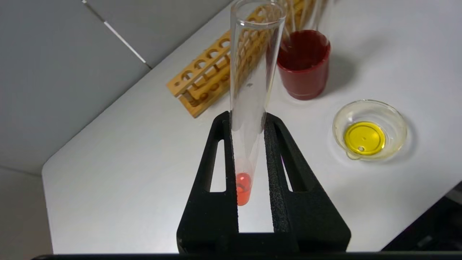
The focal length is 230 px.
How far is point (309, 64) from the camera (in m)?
0.39
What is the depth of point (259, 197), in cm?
36.6
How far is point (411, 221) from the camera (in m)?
0.29
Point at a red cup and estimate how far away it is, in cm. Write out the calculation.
Location: (302, 60)
Endpoints: (299, 99), (306, 30)
Size in the image = sqrt((306 - 299)^2 + (99 - 30)^2) = 69 px
True size ≈ 10.9 cm
Depth = focal length * true size / size in the image = 230 * 10.9 / 69 = 36.3 cm
